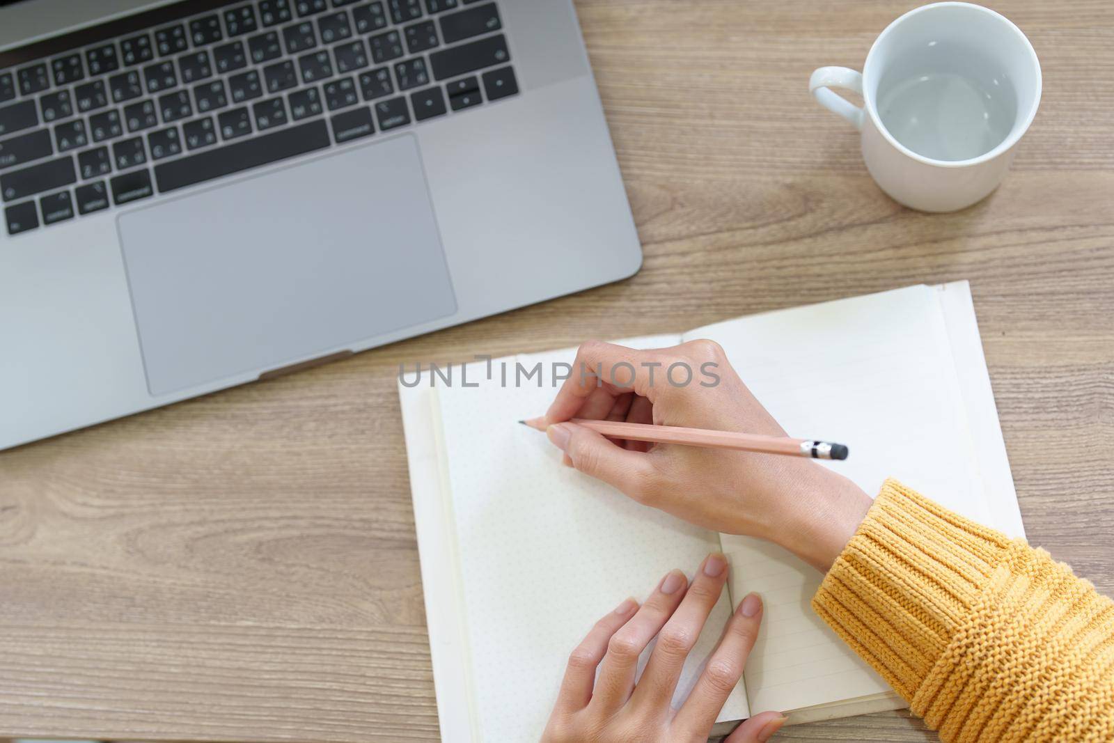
- Camera-wise, the ribbed sweater cuff seen at (x=908, y=583) or the shift key seen at (x=469, y=57), which is closer?
= ribbed sweater cuff
- If you measured the keyboard key seen at (x=242, y=155) with a tape, what would you get along its longest side? Report lengths in cm.
= 9.7
- Looking at the picture, what's the actual width of the ribbed sweater cuff seen at (x=908, y=583)? Report lengths in cm.
= 8.0
- Looking at this photo, is the pencil seen at (x=707, y=438) or the keyboard key seen at (x=242, y=155) farther from where the picture was taken?
= keyboard key
